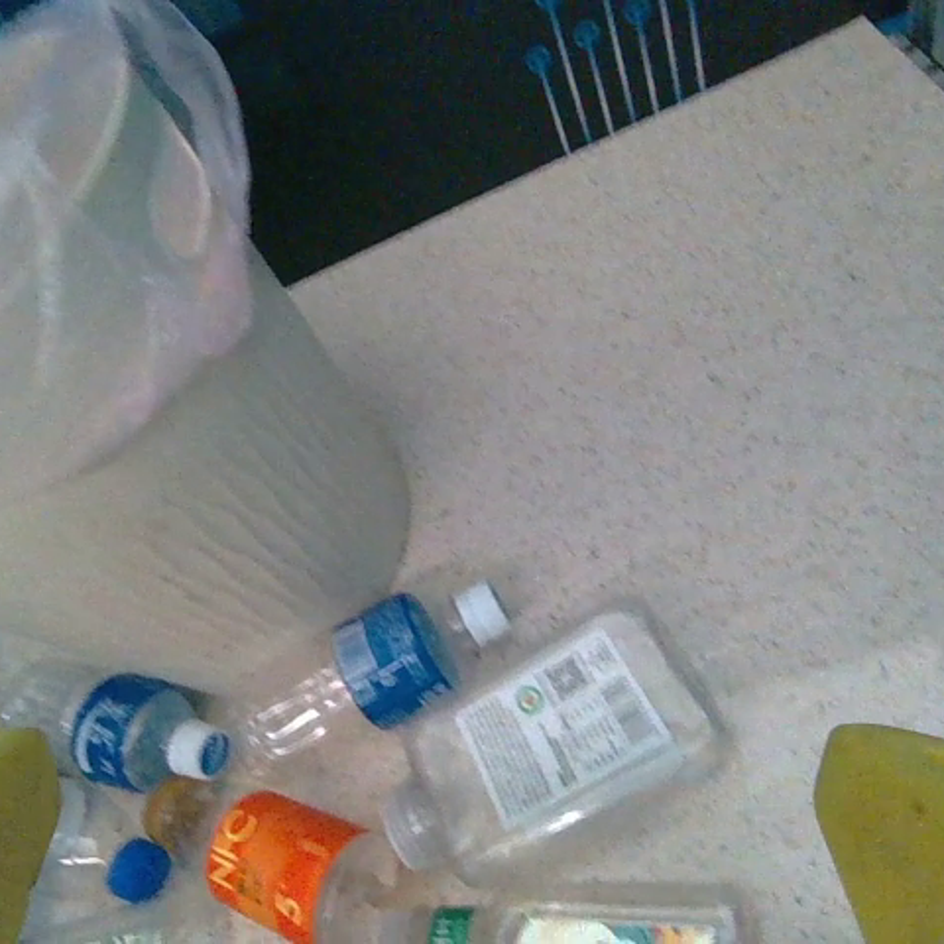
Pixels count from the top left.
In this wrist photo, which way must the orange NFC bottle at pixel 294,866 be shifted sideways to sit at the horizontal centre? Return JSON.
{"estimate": "right"}
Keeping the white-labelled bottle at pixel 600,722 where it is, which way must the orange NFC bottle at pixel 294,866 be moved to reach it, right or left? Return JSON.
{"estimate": "right"}
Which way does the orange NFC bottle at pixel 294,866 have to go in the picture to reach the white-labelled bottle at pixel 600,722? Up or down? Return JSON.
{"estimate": "up"}
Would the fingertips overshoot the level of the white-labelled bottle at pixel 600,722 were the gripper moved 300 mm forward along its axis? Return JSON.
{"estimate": true}
